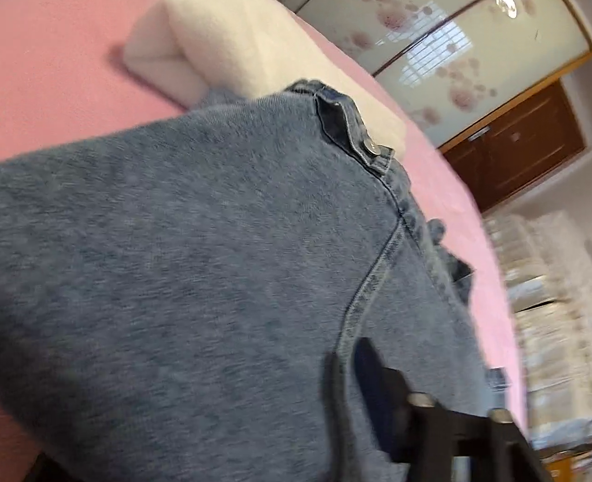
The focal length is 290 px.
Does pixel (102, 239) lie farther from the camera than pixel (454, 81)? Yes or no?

no

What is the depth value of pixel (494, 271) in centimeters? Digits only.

77.7

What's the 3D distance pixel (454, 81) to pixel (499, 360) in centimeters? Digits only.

185.1

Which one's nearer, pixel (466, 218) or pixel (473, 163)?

pixel (466, 218)

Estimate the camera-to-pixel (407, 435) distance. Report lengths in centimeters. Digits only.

6.1

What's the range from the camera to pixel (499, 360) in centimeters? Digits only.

41.0

